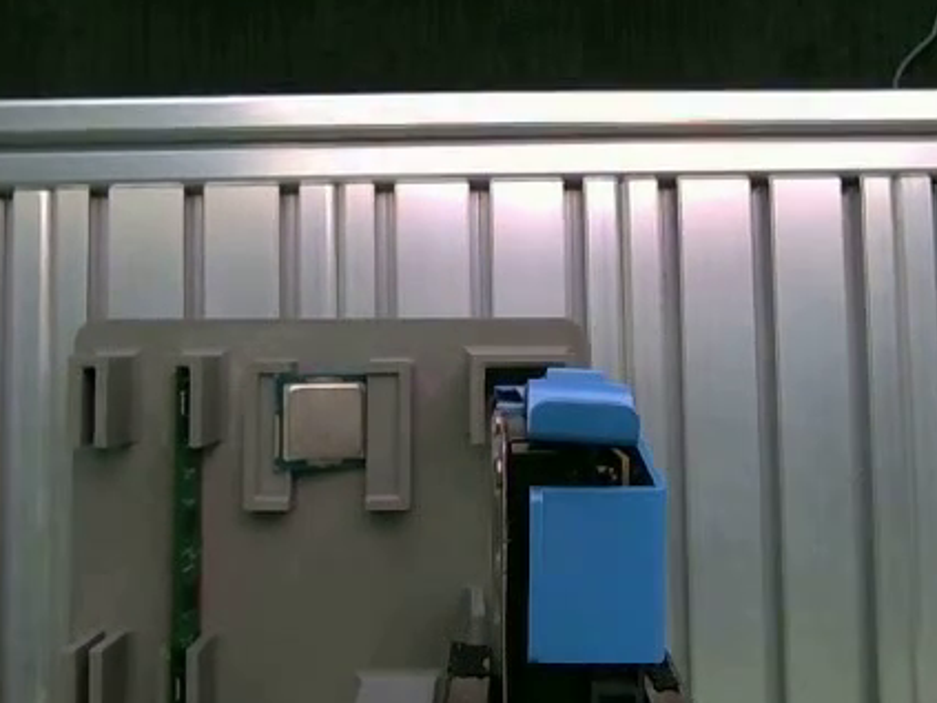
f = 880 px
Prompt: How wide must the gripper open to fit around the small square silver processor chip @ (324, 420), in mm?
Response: 31 millimetres.

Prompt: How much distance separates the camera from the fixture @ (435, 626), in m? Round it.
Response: 0.35 metres.

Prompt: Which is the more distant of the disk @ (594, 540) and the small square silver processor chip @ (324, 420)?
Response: The small square silver processor chip.

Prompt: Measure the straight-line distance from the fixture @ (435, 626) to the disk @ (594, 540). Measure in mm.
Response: 247 millimetres.

